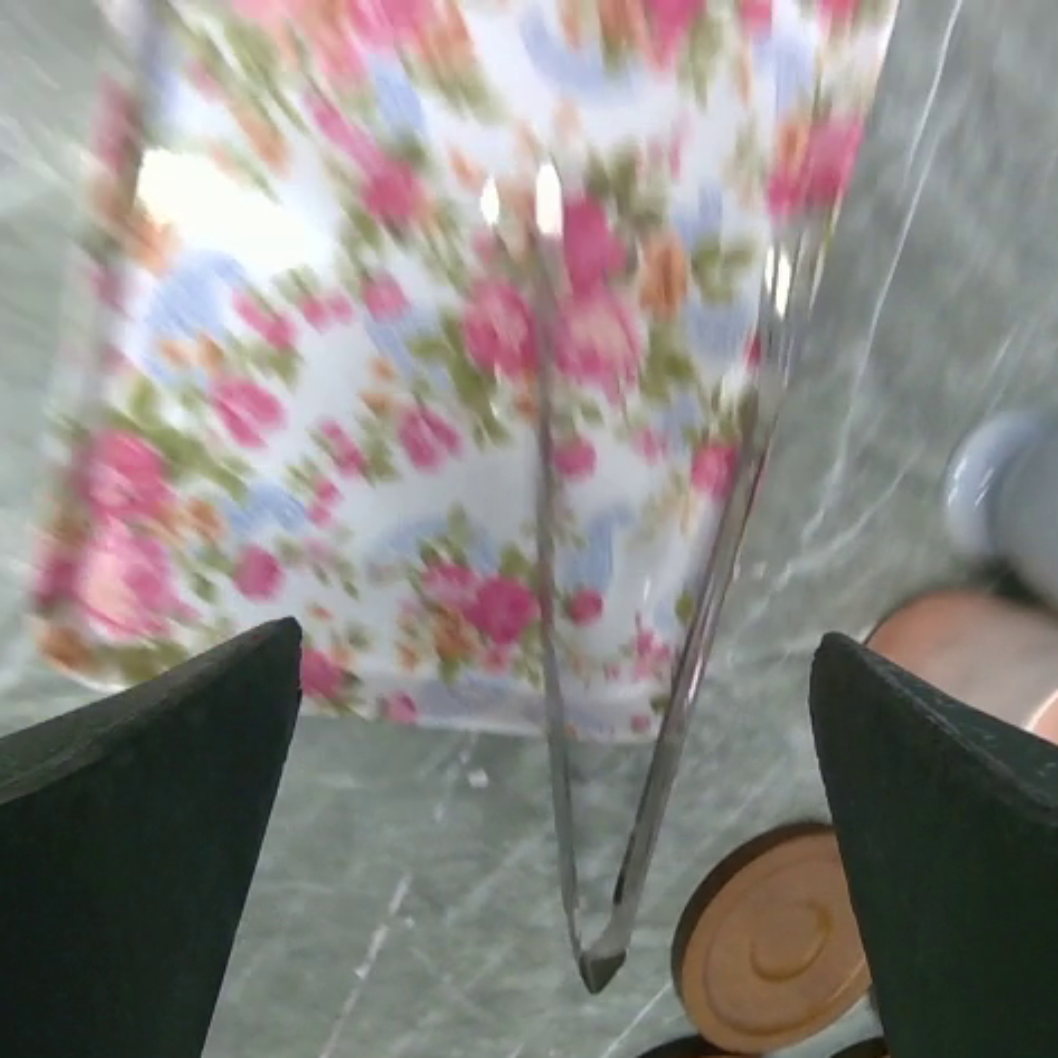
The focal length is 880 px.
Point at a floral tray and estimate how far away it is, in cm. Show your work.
Pixel: (294, 390)
Edges: (75, 292), (759, 375)
Apparent size = √((759 - 75)² + (375 - 292)²) = 689 px
Actual size ≈ 21.4 cm
Depth = focal length × actual size / apparent size = 880 × 21.4 / 689 = 27.3 cm
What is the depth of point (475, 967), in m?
0.338
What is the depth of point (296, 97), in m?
0.241
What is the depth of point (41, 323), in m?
0.236
